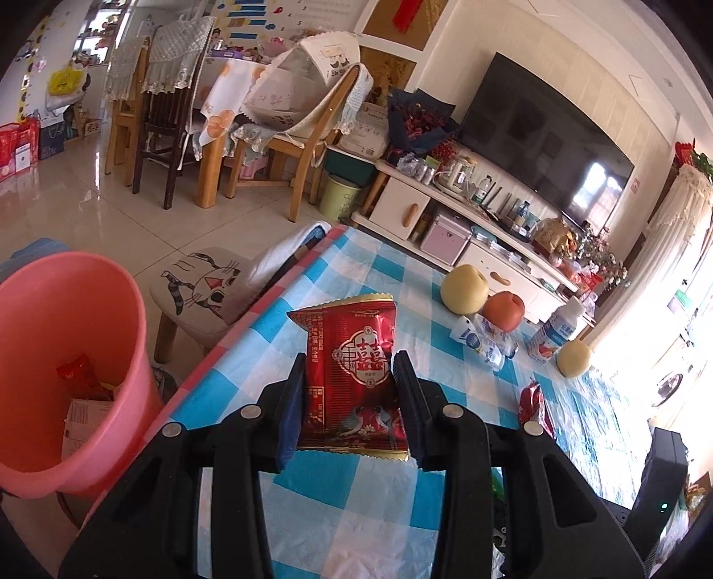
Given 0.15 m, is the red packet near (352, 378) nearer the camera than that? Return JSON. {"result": true}
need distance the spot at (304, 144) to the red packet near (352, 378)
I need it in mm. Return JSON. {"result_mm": 1349}
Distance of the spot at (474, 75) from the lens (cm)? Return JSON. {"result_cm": 114.7}
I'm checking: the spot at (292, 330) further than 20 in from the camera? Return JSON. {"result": false}
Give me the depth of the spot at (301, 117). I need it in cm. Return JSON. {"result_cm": 113.9}
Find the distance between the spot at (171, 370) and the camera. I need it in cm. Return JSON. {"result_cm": 58.0}
